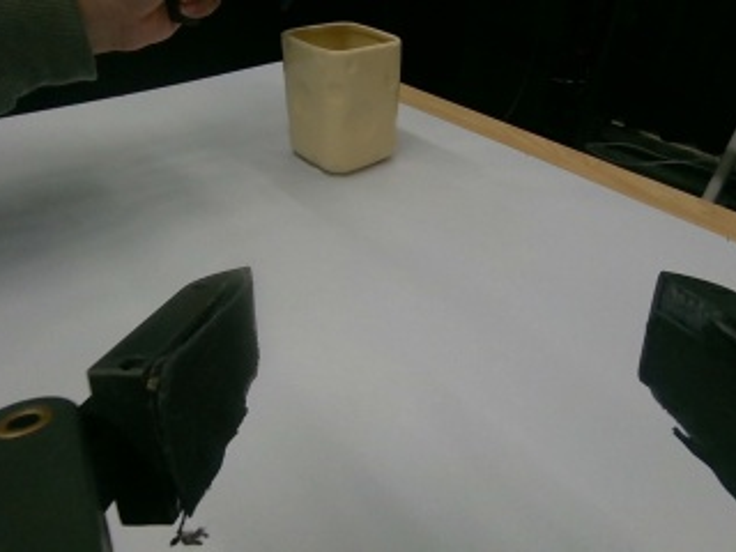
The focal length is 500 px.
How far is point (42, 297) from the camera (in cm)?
31.7
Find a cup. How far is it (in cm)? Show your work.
Position in the image: (341, 95)
Opposite edges: (286, 97), (399, 97)
Apparent size = 399 - 286 = 113 px
Actual size ≈ 9.9 cm
Depth = focal length × actual size / apparent size = 500 × 9.9 / 113 = 43.8 cm
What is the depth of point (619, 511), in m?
0.228
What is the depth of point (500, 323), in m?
0.319
